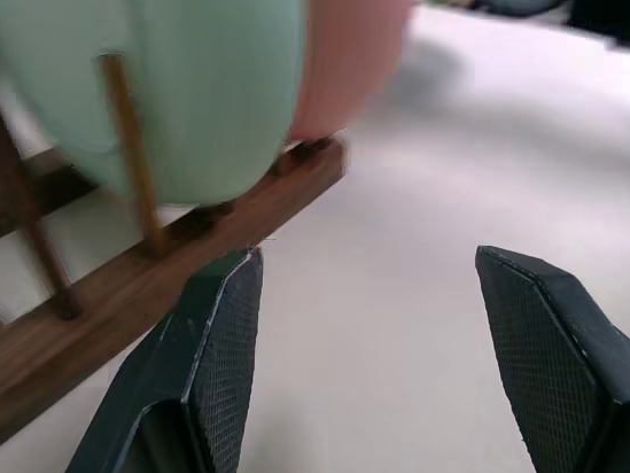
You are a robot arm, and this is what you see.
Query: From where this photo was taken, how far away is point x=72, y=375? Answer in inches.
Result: About 6.2 in from the camera.
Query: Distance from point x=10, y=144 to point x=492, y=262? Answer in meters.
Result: Just about 0.126 m.
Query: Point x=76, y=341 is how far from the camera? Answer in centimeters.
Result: Roughly 15.6 cm.
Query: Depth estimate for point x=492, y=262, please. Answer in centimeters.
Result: Point x=492, y=262 sits about 9.4 cm away.
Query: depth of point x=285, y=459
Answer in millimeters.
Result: That's 136 mm.
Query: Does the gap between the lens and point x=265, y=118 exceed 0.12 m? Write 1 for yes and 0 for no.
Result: 1
